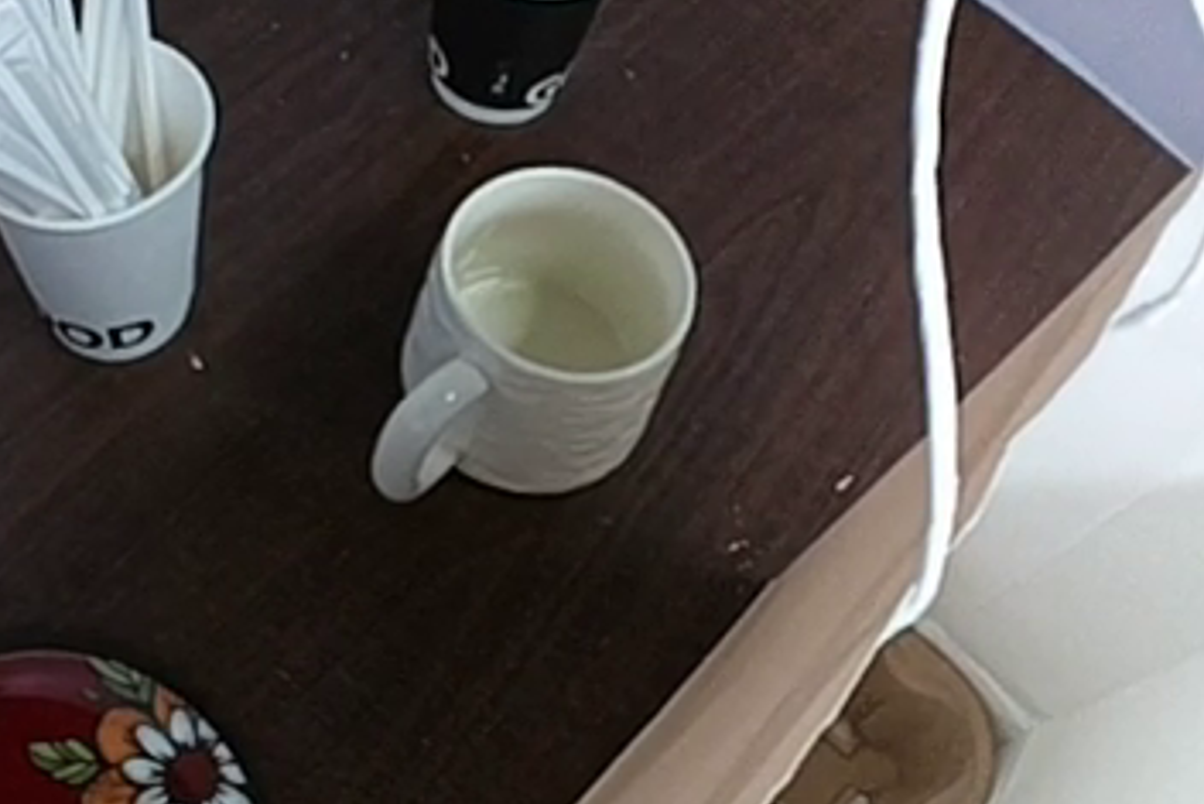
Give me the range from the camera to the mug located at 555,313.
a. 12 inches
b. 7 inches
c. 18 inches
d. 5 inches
c
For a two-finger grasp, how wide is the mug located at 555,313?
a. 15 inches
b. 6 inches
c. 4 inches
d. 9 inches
c
